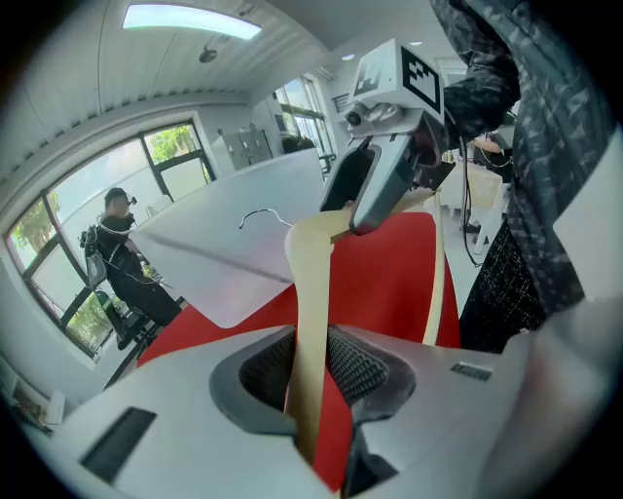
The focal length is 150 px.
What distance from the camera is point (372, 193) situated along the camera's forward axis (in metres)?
0.113

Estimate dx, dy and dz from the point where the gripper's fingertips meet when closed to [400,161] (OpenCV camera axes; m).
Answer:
(0.066, -0.127, -0.011)

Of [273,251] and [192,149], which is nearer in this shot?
[273,251]

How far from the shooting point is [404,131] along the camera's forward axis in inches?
3.62

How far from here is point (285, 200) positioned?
24.1 cm

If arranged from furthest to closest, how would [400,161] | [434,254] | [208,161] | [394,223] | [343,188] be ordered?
[208,161] → [394,223] → [434,254] → [343,188] → [400,161]

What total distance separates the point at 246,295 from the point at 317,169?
0.276 metres

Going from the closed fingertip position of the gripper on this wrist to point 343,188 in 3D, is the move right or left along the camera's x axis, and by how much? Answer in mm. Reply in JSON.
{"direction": "right", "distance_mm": 31}

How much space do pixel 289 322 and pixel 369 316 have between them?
0.131 meters

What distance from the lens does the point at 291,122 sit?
3.298 m

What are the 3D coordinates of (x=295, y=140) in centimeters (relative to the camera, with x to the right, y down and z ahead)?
(-33.9, -246.1, 281.7)

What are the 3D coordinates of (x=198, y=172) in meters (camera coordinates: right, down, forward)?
(-2.003, -1.414, 2.056)

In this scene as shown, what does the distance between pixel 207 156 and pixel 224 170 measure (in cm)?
56.4

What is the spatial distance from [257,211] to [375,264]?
0.796ft

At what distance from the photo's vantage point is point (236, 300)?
24.0 centimetres

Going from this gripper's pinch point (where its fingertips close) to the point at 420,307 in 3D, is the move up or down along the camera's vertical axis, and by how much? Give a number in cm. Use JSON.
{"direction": "down", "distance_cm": 3.1}

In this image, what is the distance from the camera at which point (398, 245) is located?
312mm

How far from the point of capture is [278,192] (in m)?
0.227

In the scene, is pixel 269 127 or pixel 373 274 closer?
pixel 373 274

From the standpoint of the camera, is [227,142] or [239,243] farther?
[227,142]

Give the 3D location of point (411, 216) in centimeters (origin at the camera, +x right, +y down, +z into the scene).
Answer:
(31.0, -10.6, 39.6)

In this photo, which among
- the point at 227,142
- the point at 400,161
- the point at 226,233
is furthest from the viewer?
the point at 227,142

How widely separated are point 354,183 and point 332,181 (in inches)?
1.19

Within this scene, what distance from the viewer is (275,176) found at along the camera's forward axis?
214mm

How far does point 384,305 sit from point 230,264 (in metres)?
0.252

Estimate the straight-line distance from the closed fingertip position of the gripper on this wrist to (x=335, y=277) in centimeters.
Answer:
18.6

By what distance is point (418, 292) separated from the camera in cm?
20.3
